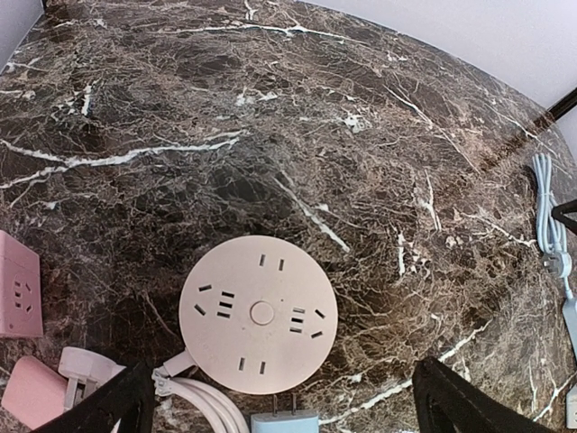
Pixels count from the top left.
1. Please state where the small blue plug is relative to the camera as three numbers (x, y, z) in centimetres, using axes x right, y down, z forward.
(0.2, 12.5, 16.1)
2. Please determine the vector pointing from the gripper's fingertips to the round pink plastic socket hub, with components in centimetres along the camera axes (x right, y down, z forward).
(-1.5, 0.4, 8.7)
